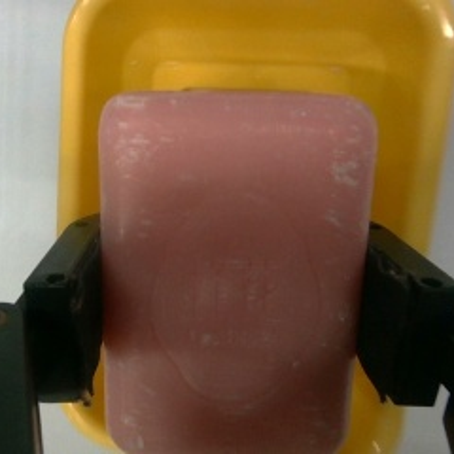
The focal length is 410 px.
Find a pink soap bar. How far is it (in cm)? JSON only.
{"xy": [239, 167], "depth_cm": 6.6}
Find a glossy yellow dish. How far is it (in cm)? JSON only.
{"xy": [369, 50], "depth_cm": 10.7}
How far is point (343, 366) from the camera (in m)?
0.075
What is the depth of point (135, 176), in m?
0.066
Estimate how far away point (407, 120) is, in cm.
9.9
